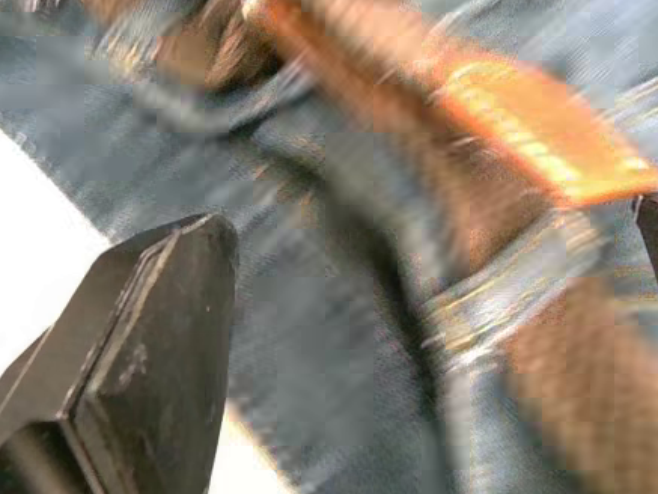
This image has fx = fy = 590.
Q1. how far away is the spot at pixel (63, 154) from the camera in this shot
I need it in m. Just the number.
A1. 0.200

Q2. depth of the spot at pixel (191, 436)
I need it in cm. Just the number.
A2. 7.6

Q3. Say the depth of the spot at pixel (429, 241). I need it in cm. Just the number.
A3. 14.0

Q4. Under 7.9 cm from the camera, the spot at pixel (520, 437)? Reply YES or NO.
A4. NO

